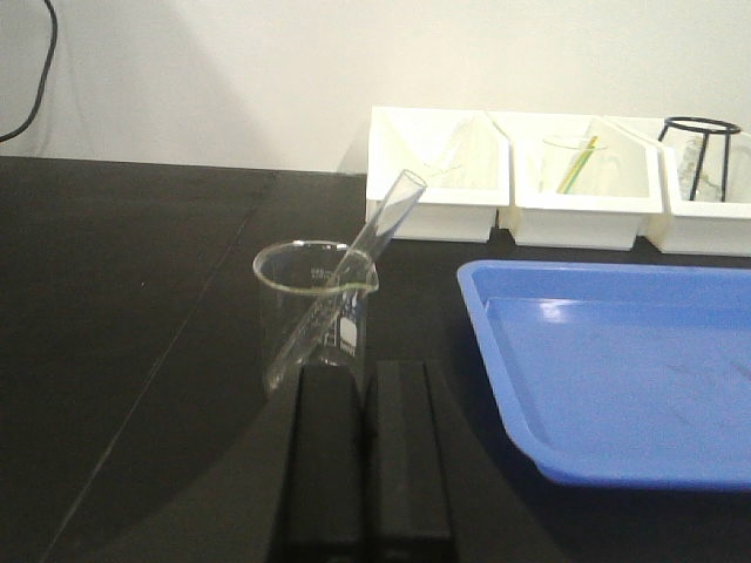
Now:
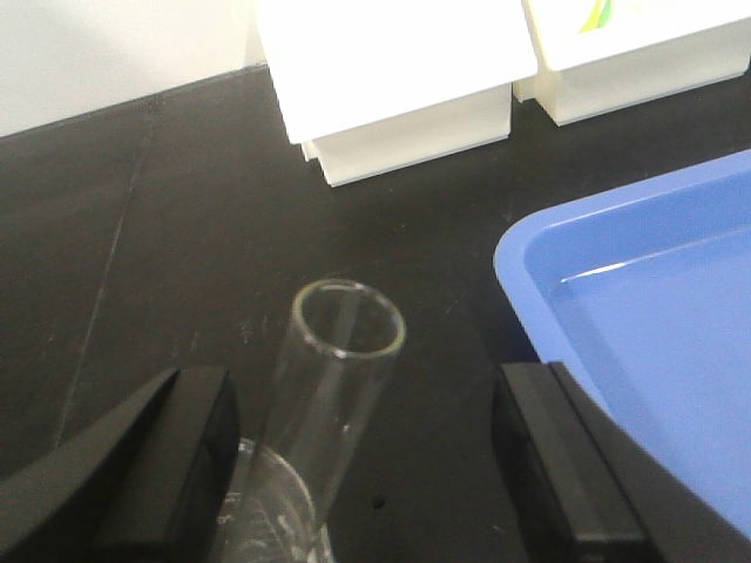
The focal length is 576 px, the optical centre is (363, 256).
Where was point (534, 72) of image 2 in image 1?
[507, 204]
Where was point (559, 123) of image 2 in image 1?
[517, 243]
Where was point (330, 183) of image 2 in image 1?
[378, 234]
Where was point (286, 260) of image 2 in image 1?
hidden
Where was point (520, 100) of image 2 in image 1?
[499, 227]
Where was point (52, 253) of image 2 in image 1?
[200, 225]
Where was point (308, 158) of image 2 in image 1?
[367, 222]
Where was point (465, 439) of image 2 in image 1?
[417, 337]
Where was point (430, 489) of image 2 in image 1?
[394, 347]
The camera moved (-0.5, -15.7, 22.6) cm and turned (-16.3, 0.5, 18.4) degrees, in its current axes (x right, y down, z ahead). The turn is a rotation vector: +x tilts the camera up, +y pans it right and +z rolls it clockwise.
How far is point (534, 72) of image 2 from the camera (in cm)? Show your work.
Match in image 1: (507, 204)
Lens distortion: small
Without the rotation = (507, 204) rotated by (16.3, -0.5, -18.4) degrees = (460, -14)
Disparity in y = -14 - 72 = -86 px
Pixels from centre = -14 - 256 = -270 px
Depth = (focal length * move down - pixels from centre * move ahead) / disparity = (576 * (-15.7) - (-270) * 22.6) / (-86) = (-9043.2 - (-6102)) / (-86) = -2941.2 / (-86) = 34.2 cm
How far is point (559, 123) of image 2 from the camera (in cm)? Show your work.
Match in image 1: (517, 243)
Lens distortion: small
Without the rotation = (517, 243) rotated by (16.3, -0.5, -18.4) degrees = (481, 25)
Disparity in y = 25 - 123 = -98 px
Pixels from centre = 25 - 256 = -231 px
Depth = (focal length * move down - pixels from centre * move ahead) / disparity = (576 * (-15.7) - (-231) * 22.6) / (-98) = (-9043.2 - (-5220.6)) / (-98) = -3822.6 / (-98) = 39.0 cm
